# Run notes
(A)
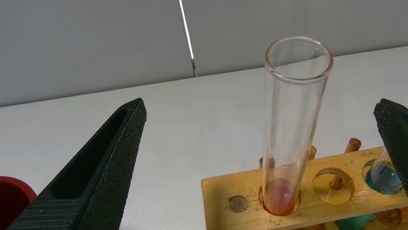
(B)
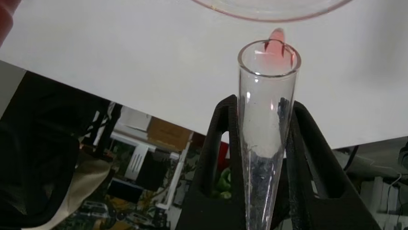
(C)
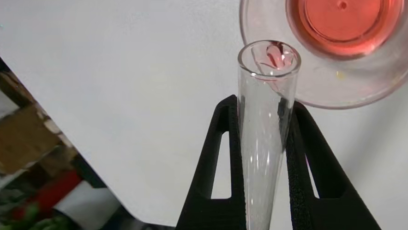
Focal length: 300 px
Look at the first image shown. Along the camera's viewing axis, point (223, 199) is 16.4 cm out.
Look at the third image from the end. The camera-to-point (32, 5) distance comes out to 28.7 cm.
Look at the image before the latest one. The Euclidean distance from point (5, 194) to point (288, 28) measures 112.9 cm.
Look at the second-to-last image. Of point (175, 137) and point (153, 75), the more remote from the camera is point (175, 137).
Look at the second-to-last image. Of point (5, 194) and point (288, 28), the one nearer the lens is point (288, 28).
